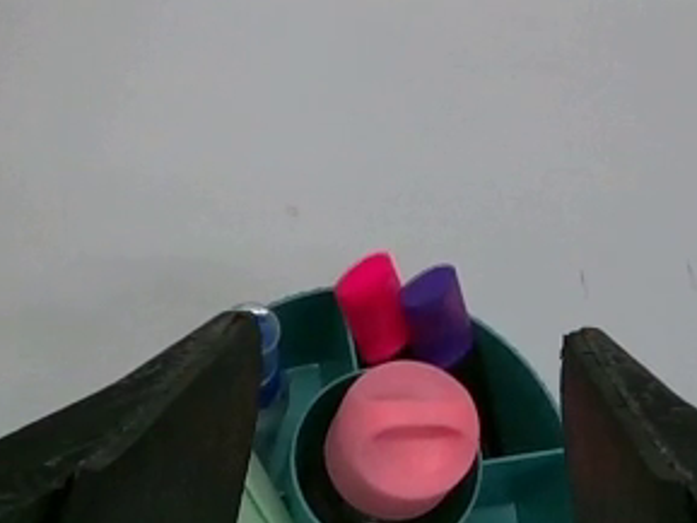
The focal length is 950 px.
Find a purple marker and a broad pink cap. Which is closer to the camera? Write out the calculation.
Purple marker: at (440, 331), depth ~ 34.1 cm
Broad pink cap: at (403, 439), depth ~ 26.3 cm
Compare the depths: 26.3 < 34.1
Closer: broad pink cap
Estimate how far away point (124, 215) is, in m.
0.455
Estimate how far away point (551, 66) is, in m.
0.569
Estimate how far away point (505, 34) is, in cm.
57.4
